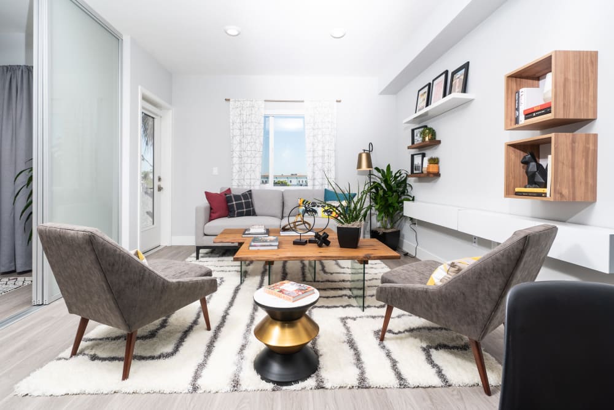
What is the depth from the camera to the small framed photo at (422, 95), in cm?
366.8
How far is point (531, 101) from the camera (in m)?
1.873
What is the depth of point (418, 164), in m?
3.910
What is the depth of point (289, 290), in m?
1.519
